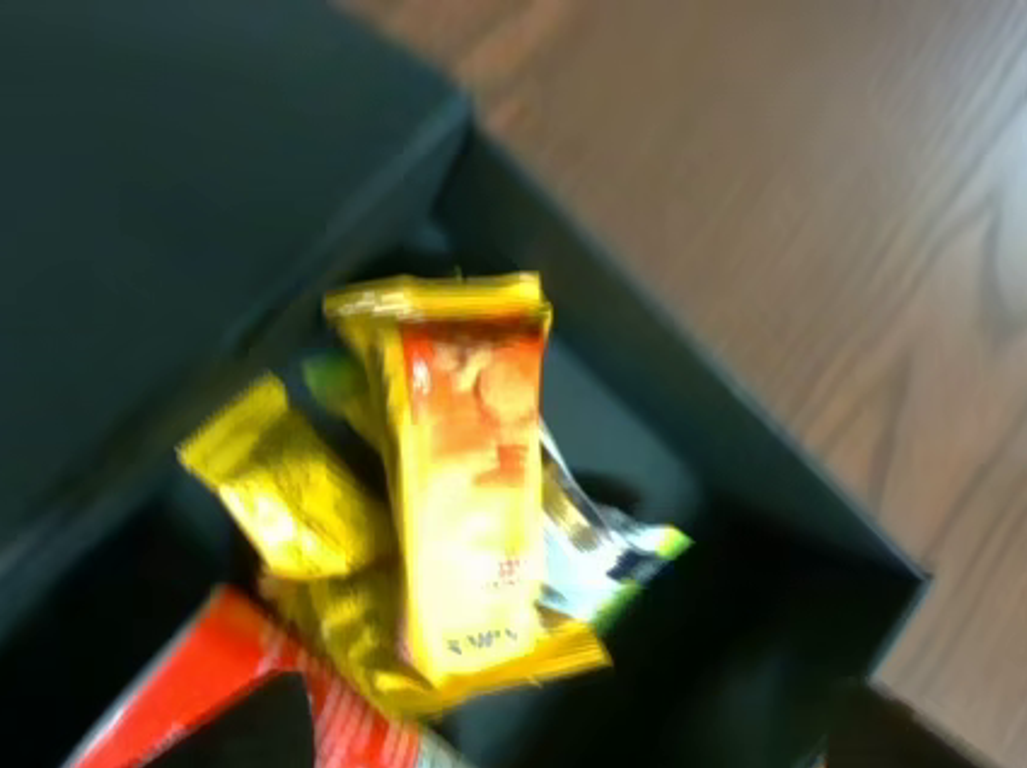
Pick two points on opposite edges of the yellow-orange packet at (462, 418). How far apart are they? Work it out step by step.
Actual size ≈ 10.2 cm
Endpoints: (430, 281), (519, 655)
Size in the image = √((519 - 430)² + (655 - 281)²) = 384 px
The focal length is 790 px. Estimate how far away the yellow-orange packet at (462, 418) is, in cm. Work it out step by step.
Distance = focal length × actual size / size in the image = 790 × 10.2 / 384 = 21.0 cm
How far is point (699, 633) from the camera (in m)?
0.283
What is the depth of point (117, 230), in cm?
15.6
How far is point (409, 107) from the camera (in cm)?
17.6
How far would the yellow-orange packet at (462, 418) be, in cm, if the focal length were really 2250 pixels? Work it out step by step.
Distance = focal length × actual size / size in the image = 2250 × 10.2 / 384 = 59.8 cm
